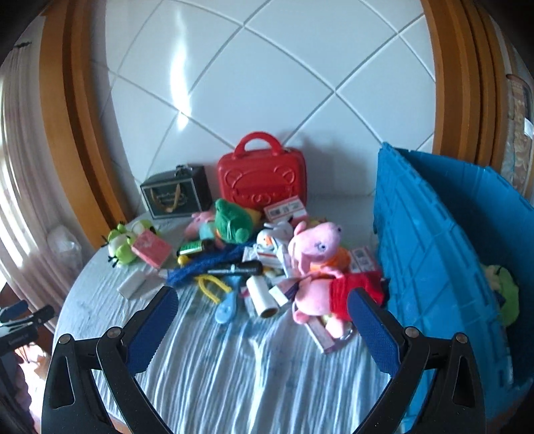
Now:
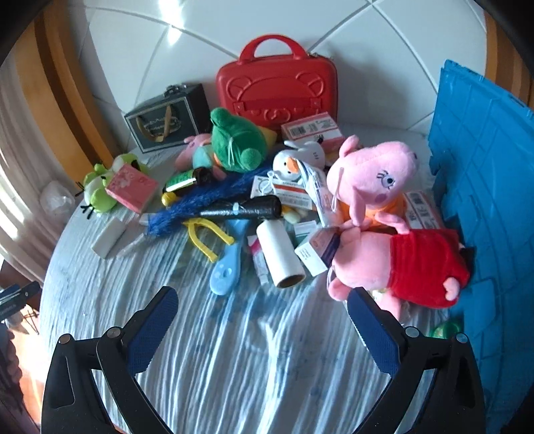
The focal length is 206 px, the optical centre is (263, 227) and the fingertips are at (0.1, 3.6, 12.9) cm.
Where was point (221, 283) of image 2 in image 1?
[223, 316]
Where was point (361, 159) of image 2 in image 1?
[305, 236]
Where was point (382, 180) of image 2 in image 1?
[318, 247]
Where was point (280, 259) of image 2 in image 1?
[261, 298]
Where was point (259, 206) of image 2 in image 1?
[248, 266]
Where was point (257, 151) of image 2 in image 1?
[246, 230]
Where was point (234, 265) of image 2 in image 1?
[232, 304]
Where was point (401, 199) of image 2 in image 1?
[345, 255]
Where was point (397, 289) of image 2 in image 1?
[338, 313]
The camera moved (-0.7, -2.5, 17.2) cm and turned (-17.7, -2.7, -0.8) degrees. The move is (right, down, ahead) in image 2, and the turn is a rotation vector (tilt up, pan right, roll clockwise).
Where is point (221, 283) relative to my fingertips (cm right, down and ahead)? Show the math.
In image 1: (223, 316)
Lens distortion: too large to triangulate
Estimated depth ~ 29.9 cm
Right of the camera ~ -6.3 cm
Down from the camera ~ 8.4 cm
From the fingertips = (right, down, depth) - fingertips = (-6.3, 8.4, 29.9) - (0.1, 3.6, 12.9) = (-6.4, 4.8, 17.0) cm
Between the fingers? no
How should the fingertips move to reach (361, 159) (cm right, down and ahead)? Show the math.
In image 1: (305, 236)
Lens distortion: too large to triangulate
Estimated depth ~ 19.4 cm
Right of the camera ~ 10.5 cm
Down from the camera ~ -7.2 cm
From the fingertips = (right, down, depth) - fingertips = (10.5, -7.2, 19.4) - (0.1, 3.6, 12.9) = (10.4, -10.8, 6.5) cm
Between the fingers? no
